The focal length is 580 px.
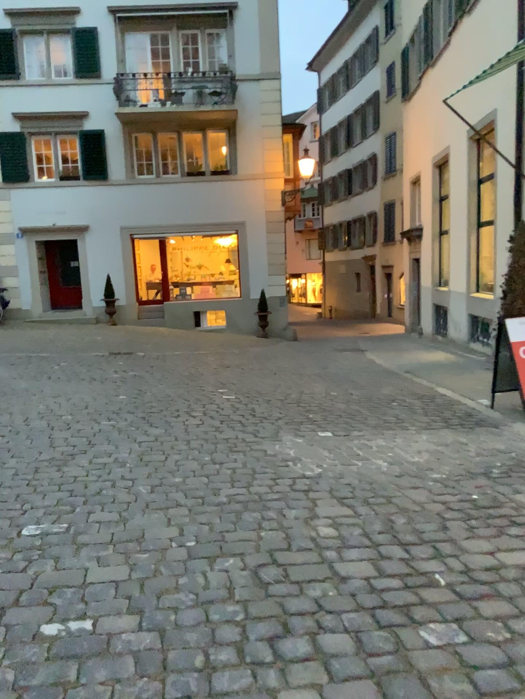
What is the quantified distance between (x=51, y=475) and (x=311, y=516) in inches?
69.9

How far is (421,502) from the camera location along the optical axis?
135 inches

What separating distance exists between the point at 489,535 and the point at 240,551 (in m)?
1.30

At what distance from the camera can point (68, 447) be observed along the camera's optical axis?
4402 millimetres

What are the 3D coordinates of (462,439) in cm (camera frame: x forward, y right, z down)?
(484, 168, 82)

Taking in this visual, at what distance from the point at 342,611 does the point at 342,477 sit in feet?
5.31

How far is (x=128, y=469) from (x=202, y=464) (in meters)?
0.51

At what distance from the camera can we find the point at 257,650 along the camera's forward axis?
2006 millimetres

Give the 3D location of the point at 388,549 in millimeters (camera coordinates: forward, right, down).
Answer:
(2809, 617, 1008)

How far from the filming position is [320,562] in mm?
2646

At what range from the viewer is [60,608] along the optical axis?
7.45 feet

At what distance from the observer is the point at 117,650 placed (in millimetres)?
2012

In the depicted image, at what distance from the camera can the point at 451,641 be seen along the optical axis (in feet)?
6.79

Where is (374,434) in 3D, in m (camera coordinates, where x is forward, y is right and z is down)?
(4.97, 0.97, 0.80)

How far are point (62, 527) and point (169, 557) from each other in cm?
70

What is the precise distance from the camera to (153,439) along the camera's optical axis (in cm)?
468

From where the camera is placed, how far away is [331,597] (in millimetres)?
2346
